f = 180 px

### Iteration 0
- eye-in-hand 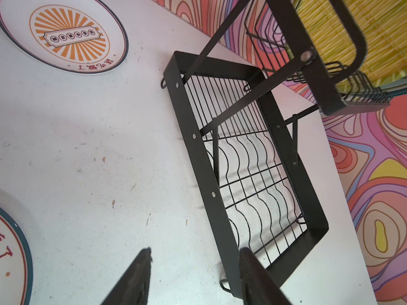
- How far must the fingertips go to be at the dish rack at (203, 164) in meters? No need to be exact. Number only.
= 0.21

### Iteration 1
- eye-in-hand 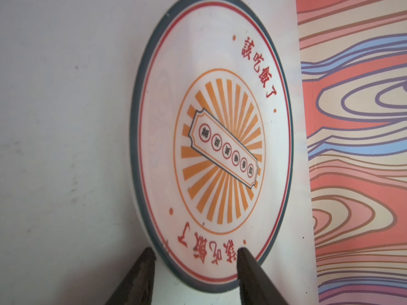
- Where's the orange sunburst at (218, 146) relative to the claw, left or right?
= right
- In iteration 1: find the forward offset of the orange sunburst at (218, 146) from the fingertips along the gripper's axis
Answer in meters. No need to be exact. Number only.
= 0.06
